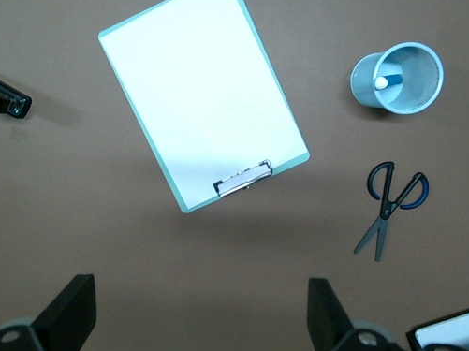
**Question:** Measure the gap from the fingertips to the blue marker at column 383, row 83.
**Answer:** 36.9 centimeters.

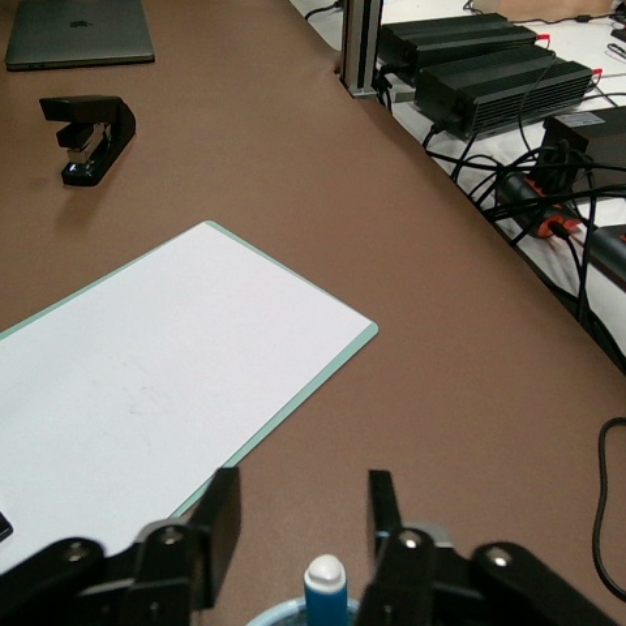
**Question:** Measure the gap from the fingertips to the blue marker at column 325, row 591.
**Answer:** 4.5 centimeters.

